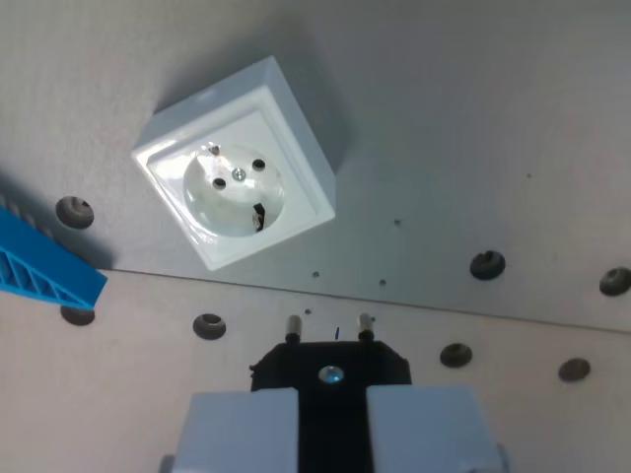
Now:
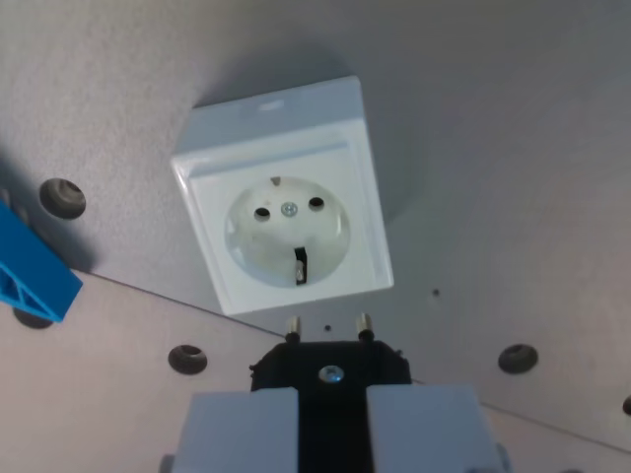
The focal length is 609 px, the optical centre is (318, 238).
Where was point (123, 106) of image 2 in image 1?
[100, 126]
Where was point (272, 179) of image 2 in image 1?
[211, 151]
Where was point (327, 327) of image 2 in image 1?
[316, 274]
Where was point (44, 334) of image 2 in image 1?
[90, 328]
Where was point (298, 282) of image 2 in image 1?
[256, 230]
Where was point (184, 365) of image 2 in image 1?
[208, 332]
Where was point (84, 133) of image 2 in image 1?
[76, 155]
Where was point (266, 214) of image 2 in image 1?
[223, 183]
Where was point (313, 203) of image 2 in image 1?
[256, 165]
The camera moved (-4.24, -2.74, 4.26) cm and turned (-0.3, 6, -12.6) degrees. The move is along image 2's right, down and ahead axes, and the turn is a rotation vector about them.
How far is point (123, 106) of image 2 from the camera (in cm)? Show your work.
Match in image 1: (100, 126)
Lens distortion: small
With the camera's turn undone = (100, 126) rotated by (0.3, -6, 12.6) degrees = (57, 64)
Disparity in x = 57 − 123 = -66 px
Pixels from centre = 57 − 318 = -261 px
Depth = (focal length × move right − pixels from centre × move ahead) ÷ disparity = (609 × (-4.24) − (-261) × 4.26) ÷ (-66) = (-2582.16 − (-1111.86)) ÷ (-66) = -1470.3 ÷ (-66) = 22.3 cm
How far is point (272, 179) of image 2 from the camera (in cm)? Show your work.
Match in image 1: (211, 151)
Lens distortion: small
With the camera's turn undone = (211, 151) rotated by (0.3, -6, 12.6) degrees = (167, 117)
Disparity in x = 167 − 272 = -105 px
Pixels from centre = 167 − 318 = -151 px
Depth = (focal length × move right − pixels from centre × move ahead) ÷ disparity = (609 × (-4.24) − (-151) × 4.26) ÷ (-105) = (-2582.16 − (-643.26)) ÷ (-105) = -1938.9 ÷ (-105) = 18.5 cm
